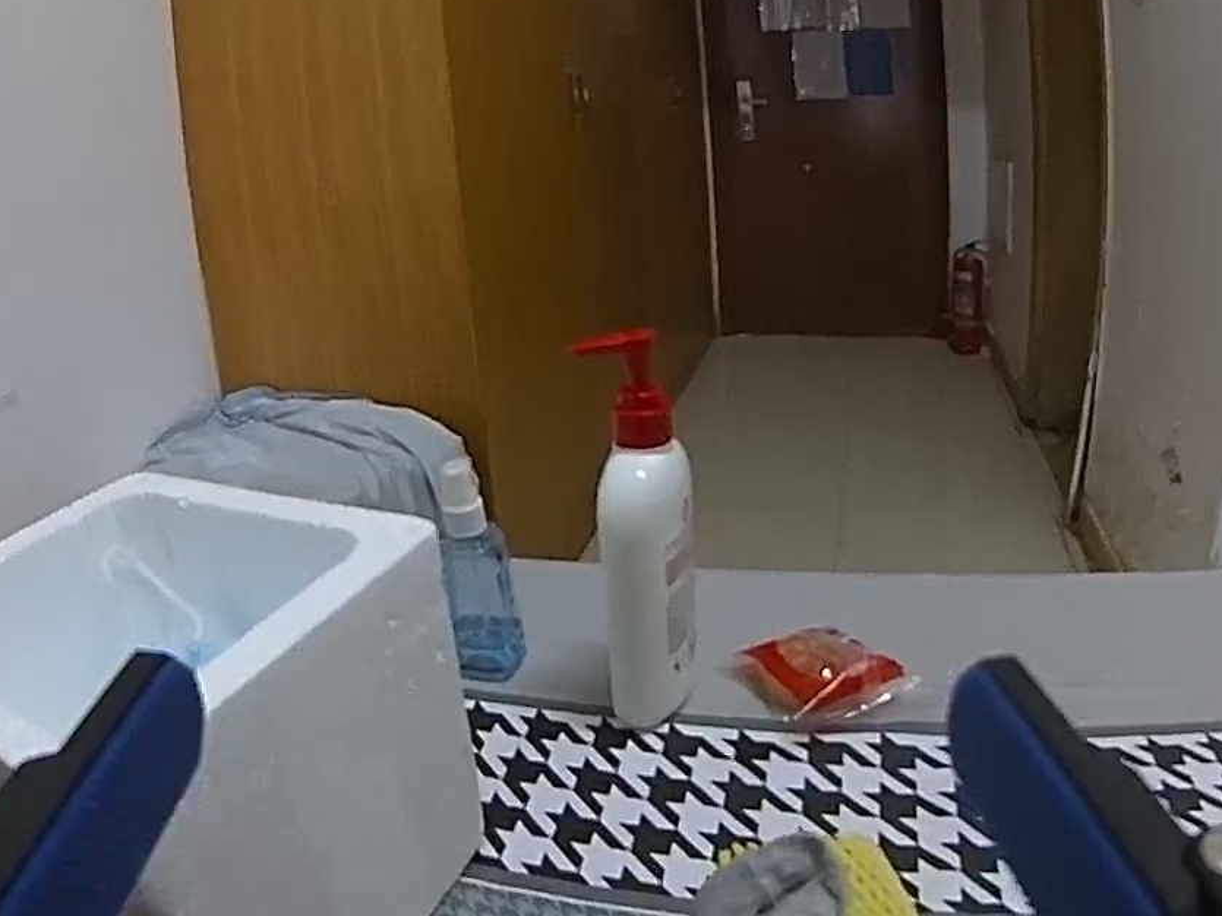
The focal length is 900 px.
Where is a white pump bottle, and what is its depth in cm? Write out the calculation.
Pixel: (647, 562)
Edge pixels: (597, 532), (693, 522)
Span in pixels = √((693 - 597)² + (532 - 522)²) = 97 px
True span ≈ 4.6 cm
Depth = focal length · true span / span in pixels = 900 · 4.6 / 97 = 42.7 cm
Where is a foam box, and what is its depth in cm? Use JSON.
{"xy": [223, 723], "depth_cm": 22.4}
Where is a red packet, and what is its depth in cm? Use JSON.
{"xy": [818, 669], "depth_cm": 43.5}
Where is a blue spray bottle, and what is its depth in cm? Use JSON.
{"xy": [482, 577], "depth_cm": 48.4}
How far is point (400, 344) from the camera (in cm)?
160.4
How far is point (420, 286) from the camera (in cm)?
155.4
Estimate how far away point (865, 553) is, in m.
2.073
